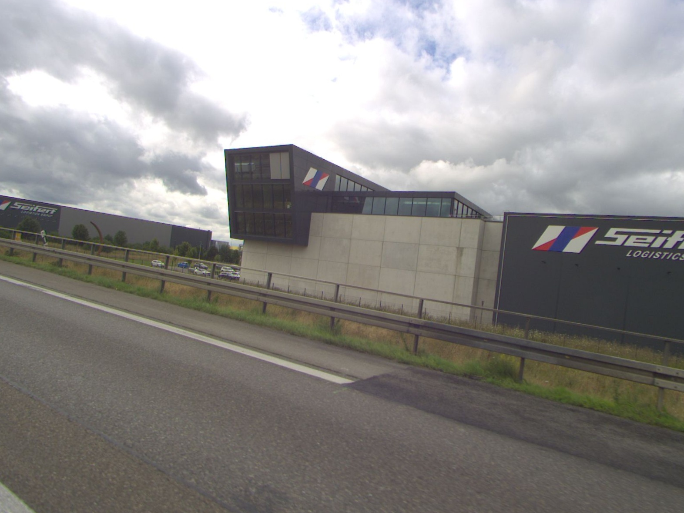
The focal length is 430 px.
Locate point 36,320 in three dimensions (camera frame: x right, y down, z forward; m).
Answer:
(-4.83, 0.98, 6.85)

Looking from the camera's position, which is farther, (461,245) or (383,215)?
(383,215)

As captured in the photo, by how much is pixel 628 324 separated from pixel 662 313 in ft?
11.5

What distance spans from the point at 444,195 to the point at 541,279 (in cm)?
2108

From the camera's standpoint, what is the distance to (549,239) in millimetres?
55502

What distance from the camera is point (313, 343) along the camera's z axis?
8.39m

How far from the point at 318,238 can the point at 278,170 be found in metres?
13.4

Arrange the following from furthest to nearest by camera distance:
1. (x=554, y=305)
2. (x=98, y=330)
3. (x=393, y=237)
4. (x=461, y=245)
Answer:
(x=393, y=237), (x=461, y=245), (x=554, y=305), (x=98, y=330)

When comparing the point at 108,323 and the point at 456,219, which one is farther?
the point at 456,219

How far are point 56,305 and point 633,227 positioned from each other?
58365 mm

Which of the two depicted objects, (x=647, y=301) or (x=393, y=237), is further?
(x=393, y=237)

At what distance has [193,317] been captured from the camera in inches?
368

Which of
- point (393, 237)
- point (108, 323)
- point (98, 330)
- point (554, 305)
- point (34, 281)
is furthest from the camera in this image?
point (393, 237)

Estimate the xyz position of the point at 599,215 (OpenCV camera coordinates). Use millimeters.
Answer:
(31777, -4831, 52638)

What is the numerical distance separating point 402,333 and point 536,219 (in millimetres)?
54334

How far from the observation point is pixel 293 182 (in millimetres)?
73384

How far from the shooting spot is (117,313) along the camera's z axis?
8553 mm

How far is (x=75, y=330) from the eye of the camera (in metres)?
6.59

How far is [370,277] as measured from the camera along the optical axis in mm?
69892

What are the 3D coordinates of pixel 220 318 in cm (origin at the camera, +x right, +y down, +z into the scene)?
(-277, 137, 984)

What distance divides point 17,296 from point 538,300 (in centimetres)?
5709

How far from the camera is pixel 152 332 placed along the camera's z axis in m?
7.21

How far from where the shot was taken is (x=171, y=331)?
7.53 meters
